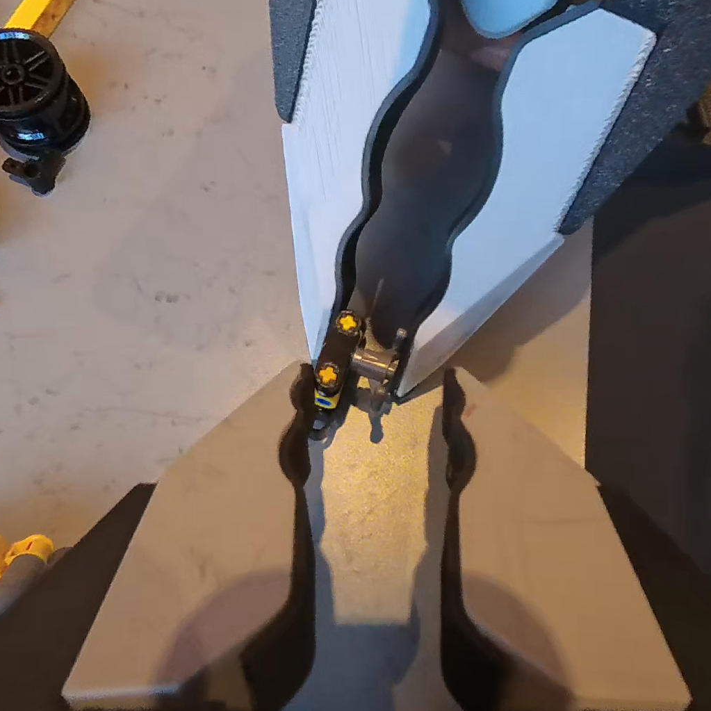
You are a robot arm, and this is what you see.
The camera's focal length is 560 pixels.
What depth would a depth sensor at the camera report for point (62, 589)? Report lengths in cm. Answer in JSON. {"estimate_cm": 7.4}
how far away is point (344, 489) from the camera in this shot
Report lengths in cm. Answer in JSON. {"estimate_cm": 16.3}
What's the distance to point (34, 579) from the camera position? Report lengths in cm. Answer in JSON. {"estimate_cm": 13.2}
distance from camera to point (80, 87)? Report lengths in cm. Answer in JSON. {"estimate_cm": 21.2}
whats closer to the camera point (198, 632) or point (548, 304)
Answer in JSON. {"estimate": "point (198, 632)"}
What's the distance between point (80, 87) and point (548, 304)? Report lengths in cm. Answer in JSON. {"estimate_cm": 17.6}
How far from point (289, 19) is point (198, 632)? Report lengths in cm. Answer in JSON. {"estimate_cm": 12.5}
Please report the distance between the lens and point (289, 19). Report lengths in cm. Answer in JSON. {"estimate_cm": 13.3}
